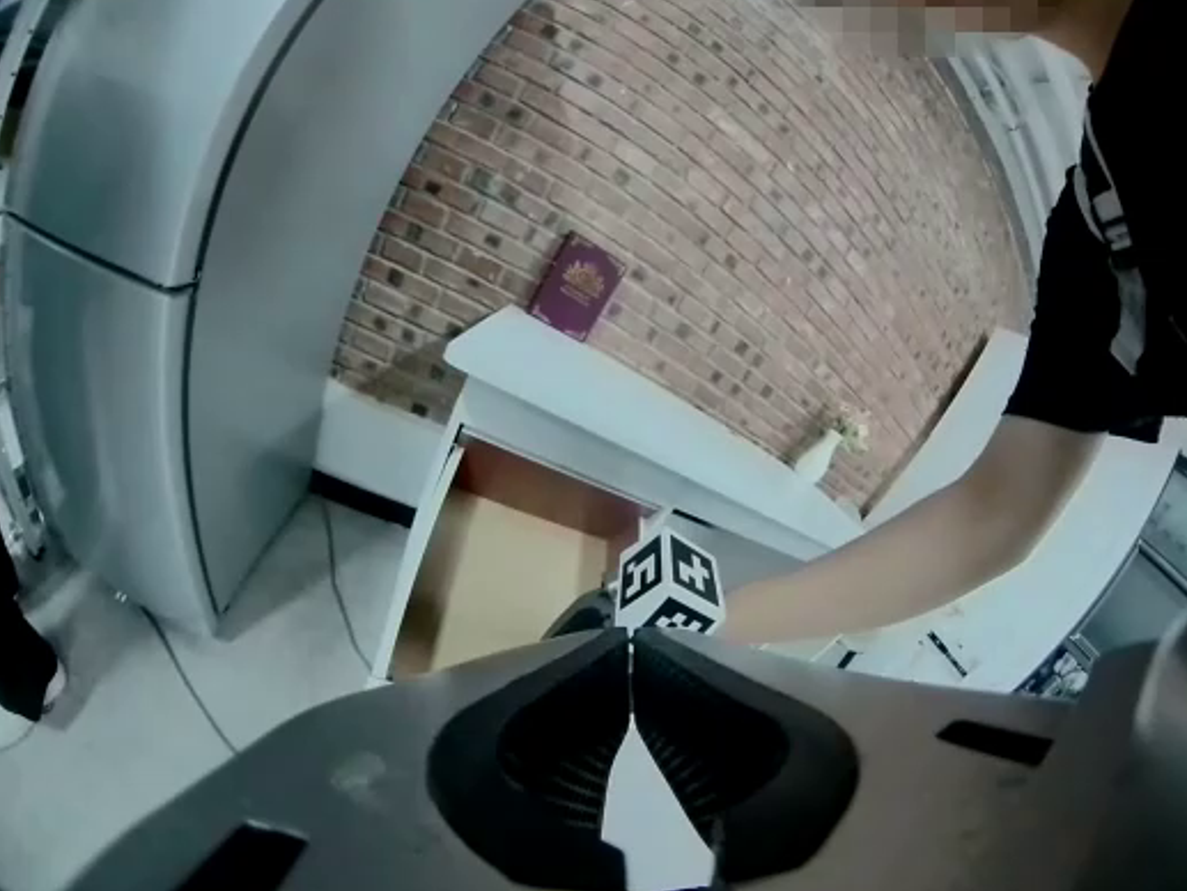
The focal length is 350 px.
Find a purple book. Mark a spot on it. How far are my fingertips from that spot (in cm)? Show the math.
Where the fingertips would meet: at (647, 621), depth ≈ 11.0 cm
Purple book: at (579, 288), depth ≈ 77.0 cm
Forward = object depth − fingertip depth = 77.0 − 11.0 = 66.0 cm
Right of the fingertips ≈ -11.3 cm
Down from the fingertips ≈ -46.6 cm
Straight-line distance = √(forward² + right² + down²) = √(66.0² + (-11.3)² + (-46.6)²) = 81.6 cm
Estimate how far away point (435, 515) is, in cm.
34.7
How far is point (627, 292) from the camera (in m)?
0.842
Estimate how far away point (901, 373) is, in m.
1.183
